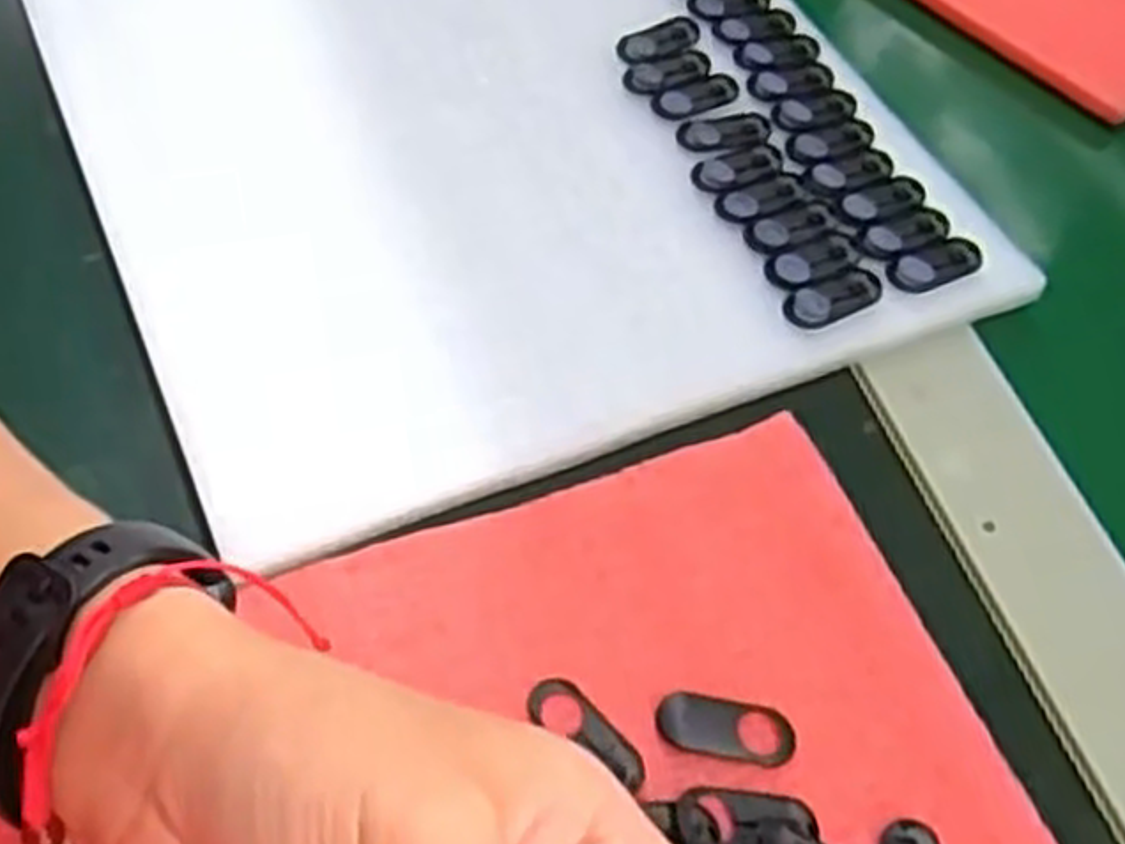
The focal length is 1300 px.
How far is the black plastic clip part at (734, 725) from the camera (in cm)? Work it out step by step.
Edge pixels: (654, 717), (796, 743)
Actual size ≈ 3.4 cm
Size in the image = √((796 − 654)² + (743 − 717)²) = 144 px
Distance = focal length × actual size / size in the image = 1300 × 3.4 / 144 = 30.7 cm
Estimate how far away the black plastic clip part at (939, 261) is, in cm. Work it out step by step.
Edge pixels: (890, 282), (978, 247)
Actual size ≈ 2.9 cm
Size in the image = √((978 − 890)² + (282 − 247)²) = 95 px
Distance = focal length × actual size / size in the image = 1300 × 2.9 / 95 = 39.7 cm
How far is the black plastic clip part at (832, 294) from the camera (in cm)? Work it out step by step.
Edge pixels: (784, 317), (876, 277)
Actual size ≈ 3.0 cm
Size in the image = √((876 − 784)² + (317 − 277)²) = 100 px
Distance = focal length × actual size / size in the image = 1300 × 3.0 / 100 = 39.0 cm
